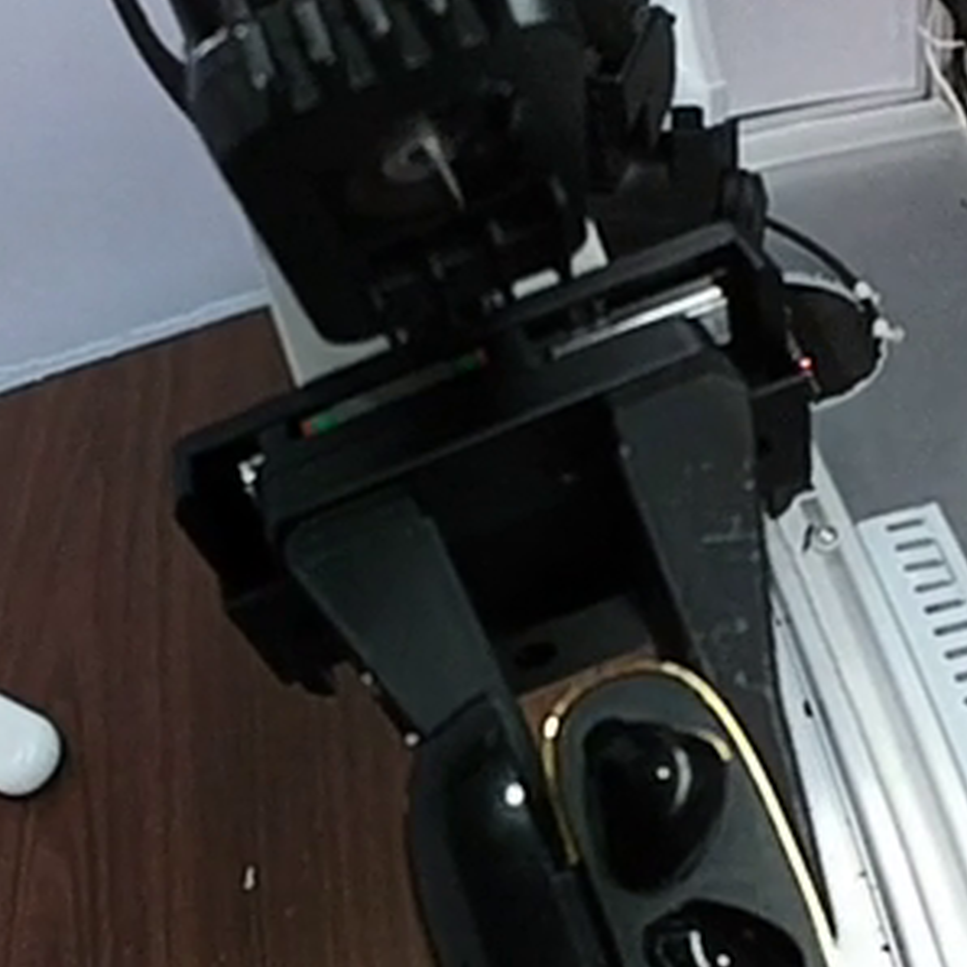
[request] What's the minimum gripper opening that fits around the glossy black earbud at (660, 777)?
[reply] 14 mm
